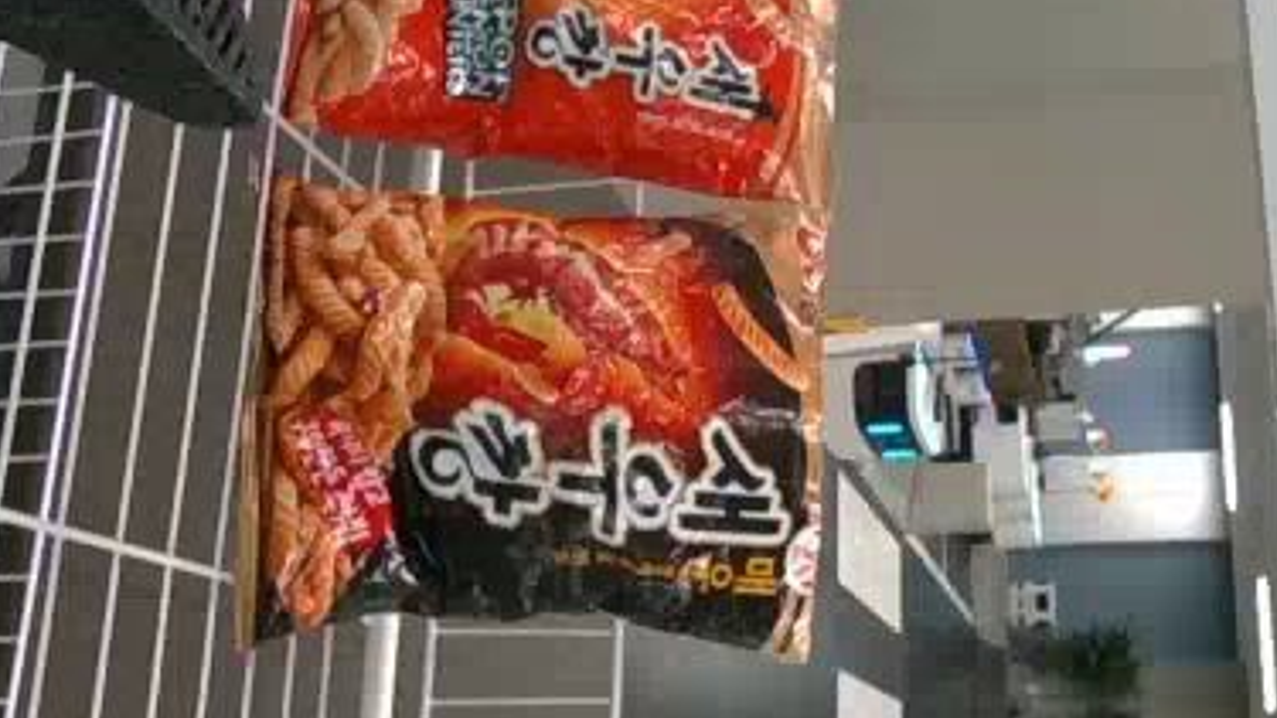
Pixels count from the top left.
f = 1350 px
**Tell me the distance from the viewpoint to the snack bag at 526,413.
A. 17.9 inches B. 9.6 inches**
A

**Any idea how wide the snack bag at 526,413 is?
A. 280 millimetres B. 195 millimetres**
B

